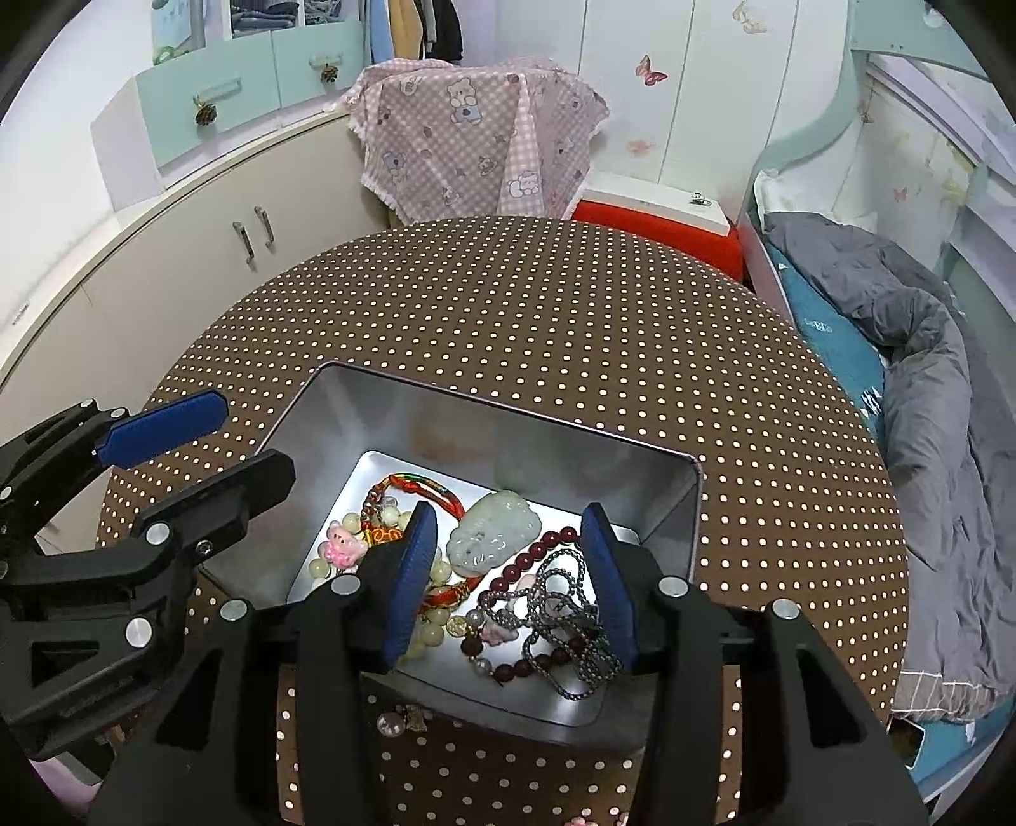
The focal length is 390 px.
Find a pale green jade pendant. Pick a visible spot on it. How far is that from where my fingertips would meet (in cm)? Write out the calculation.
Where the fingertips would meet: pixel (509, 523), depth ≈ 12.9 cm
Pale green jade pendant: pixel (493, 534), depth ≈ 16.5 cm
Forward = object depth − fingertip depth = 16.5 − 12.9 = 3.6 cm
Right of the fingertips ≈ -0.7 cm
Down from the fingertips ≈ 1.5 cm
Total distance = √(forward² + right² + down²) = √(3.6² + (-0.7)² + 1.5²) = 4.0 cm
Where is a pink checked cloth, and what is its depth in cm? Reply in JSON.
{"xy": [475, 140], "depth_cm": 79.8}
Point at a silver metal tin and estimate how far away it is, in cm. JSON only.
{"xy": [494, 431], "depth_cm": 14.1}
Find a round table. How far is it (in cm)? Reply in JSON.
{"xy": [572, 330], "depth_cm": 25.4}
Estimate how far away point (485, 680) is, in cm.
12.8
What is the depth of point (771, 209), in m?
1.024
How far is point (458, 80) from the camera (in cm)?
68.5
